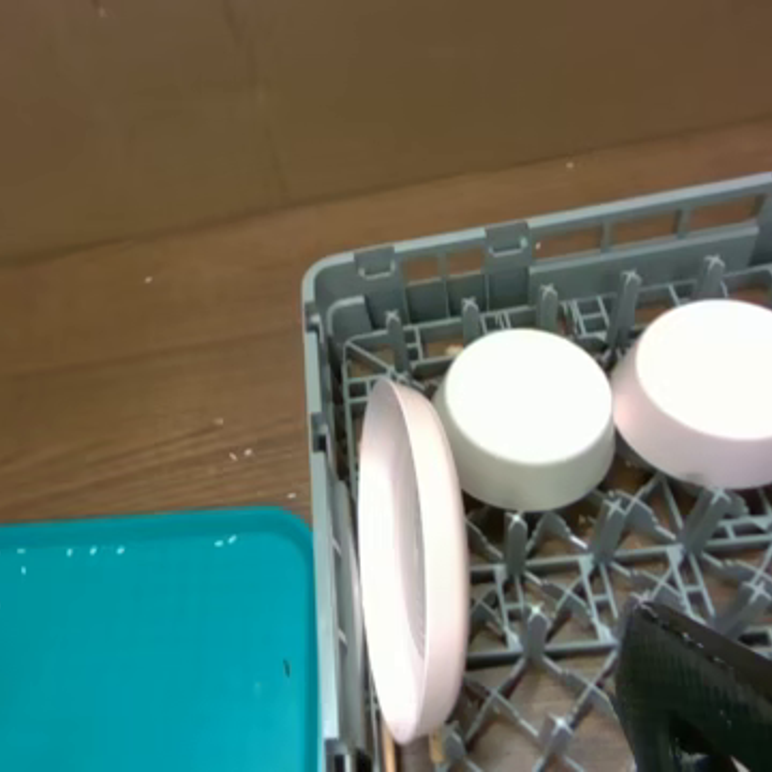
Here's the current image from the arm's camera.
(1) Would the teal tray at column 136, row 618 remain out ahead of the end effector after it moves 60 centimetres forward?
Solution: no
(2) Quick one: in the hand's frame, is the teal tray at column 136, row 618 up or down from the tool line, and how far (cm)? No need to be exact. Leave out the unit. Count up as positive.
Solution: -29
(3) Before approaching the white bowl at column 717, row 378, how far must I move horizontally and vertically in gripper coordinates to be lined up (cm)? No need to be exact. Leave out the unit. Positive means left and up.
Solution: [-25, -9]
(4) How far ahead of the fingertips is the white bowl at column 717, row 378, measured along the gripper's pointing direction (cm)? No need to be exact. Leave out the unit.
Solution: 29
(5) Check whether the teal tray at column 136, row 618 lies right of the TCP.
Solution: no
